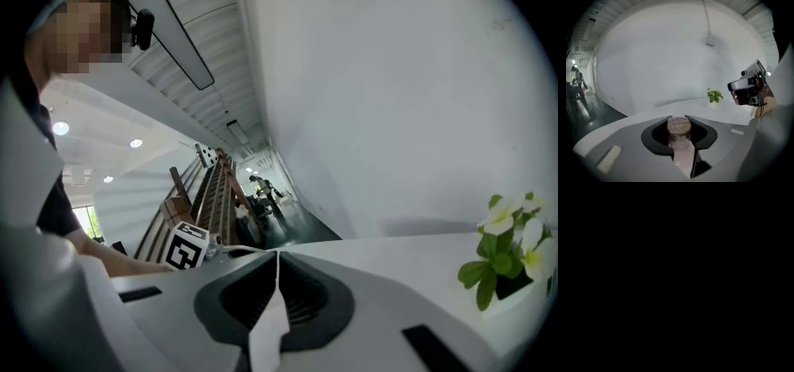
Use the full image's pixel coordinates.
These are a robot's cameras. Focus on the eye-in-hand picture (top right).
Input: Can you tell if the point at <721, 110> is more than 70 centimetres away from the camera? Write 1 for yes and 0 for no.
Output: 0
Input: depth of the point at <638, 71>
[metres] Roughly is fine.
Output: Looks like 0.55 metres.
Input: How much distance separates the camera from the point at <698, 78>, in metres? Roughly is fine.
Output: It's about 0.53 metres away.
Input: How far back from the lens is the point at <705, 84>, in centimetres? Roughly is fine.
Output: Somewhere near 54 centimetres.
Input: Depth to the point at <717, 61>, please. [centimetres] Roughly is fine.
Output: Estimated at 47 centimetres.
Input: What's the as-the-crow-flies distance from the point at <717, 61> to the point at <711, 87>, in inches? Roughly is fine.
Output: Approximately 12 inches.
